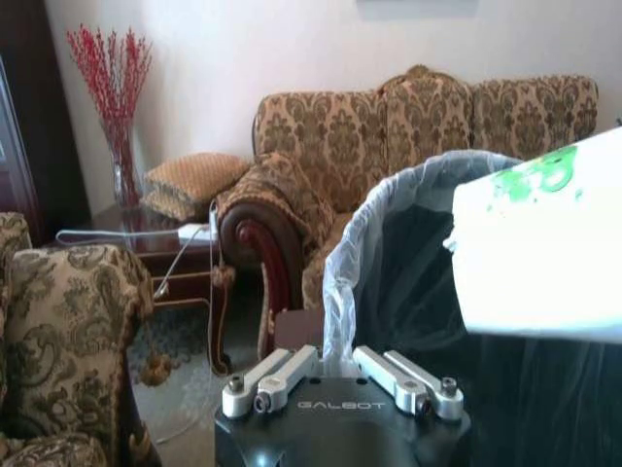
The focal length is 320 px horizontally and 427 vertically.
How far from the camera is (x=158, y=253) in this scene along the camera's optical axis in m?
1.342

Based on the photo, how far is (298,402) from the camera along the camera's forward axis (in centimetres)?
17.1

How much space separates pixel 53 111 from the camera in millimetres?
1848

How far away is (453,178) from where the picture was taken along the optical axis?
0.274 m

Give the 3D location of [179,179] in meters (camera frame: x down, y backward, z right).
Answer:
(-0.219, -1.604, -0.688)

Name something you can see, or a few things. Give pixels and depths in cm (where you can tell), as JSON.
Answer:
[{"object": "cup", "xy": [539, 242]}, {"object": "translucent white liner", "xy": [364, 234], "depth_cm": 24.8}]

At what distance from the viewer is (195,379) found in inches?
57.06

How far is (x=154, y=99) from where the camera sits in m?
2.012

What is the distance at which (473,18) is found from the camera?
6.914 ft

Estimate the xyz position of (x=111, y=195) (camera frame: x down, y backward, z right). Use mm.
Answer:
(-210, -2107, -1362)

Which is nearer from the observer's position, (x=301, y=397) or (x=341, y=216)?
(x=301, y=397)

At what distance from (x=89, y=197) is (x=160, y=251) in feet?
3.761

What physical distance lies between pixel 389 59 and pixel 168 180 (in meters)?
1.501

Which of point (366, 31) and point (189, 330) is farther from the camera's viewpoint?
point (366, 31)

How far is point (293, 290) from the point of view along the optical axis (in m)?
1.343

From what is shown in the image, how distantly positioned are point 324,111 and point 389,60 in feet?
2.067

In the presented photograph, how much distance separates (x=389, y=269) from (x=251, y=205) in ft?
3.362

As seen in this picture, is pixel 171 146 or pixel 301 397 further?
pixel 171 146
